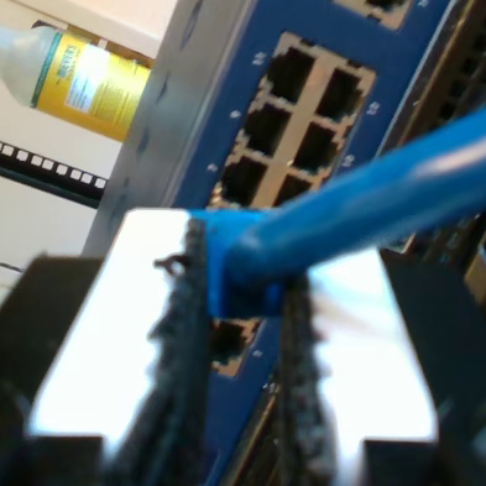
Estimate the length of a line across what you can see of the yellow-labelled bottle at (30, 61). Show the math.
Real size ≈ 6.7 cm
Edges: (17, 99), (44, 26)
Size in pixels = sqrt((44 - 17)^2 + (99 - 26)^2) = 78 px
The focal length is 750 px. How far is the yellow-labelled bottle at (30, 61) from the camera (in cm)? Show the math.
Depth = focal length * real size / size in pixels = 750 * 6.7 / 78 = 64.4 cm
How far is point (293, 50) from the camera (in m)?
0.183
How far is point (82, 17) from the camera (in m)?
2.833
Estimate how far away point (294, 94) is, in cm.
18.7
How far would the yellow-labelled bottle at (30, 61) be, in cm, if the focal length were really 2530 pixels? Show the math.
Depth = focal length * real size / size in pixels = 2530 * 6.7 / 78 = 217.3 cm
